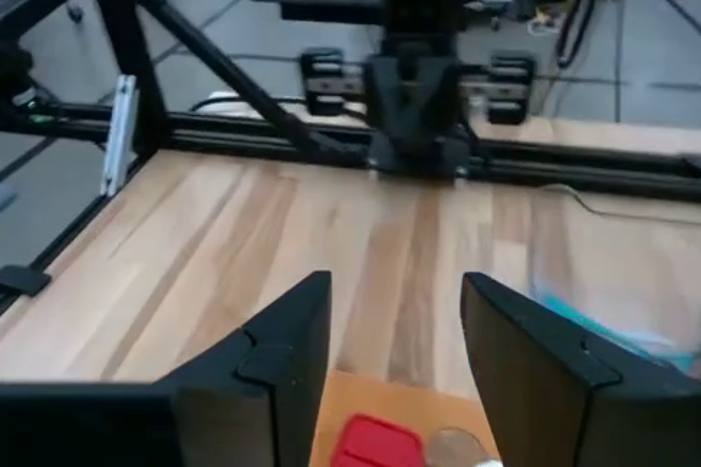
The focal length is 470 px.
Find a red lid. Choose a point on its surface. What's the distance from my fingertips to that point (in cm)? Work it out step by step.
Where the fingertips would meet: pixel (399, 290), depth ≈ 10.9 cm
Red lid: pixel (375, 443), depth ≈ 26.2 cm
Ahead = object depth - fingertip depth = 26.2 - 10.9 = 15.3 cm
Right of the fingertips ≈ 0.2 cm
Down from the fingertips ≈ 11.2 cm
Straight-line distance = √(ahead² + right² + down²) = √(15.3² + 0.2² + 11.2²) = 19.0 cm
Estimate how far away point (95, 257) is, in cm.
50.2
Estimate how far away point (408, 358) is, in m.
0.399
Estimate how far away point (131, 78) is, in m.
0.585
